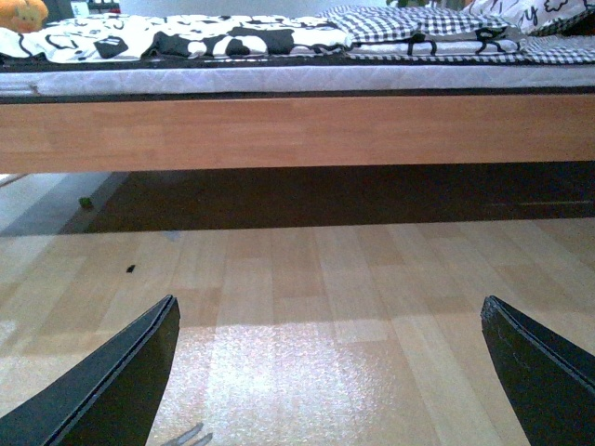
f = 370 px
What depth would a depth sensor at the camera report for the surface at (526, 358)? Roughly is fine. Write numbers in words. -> Eight centimetres
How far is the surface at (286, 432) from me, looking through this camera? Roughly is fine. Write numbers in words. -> Sixty-two centimetres
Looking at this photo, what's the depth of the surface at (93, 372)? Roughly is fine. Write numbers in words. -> Seven centimetres
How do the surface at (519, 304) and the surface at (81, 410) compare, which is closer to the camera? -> The surface at (81, 410)
